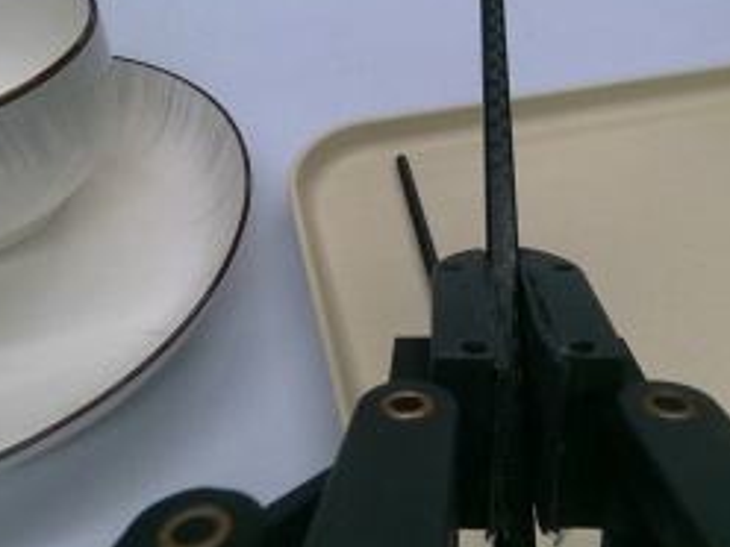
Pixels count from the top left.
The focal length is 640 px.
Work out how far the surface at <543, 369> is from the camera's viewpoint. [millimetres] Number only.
78
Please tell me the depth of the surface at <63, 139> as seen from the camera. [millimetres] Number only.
187
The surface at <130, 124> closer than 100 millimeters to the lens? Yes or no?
no
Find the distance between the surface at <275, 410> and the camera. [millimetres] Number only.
185
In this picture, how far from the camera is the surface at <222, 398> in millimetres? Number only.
189
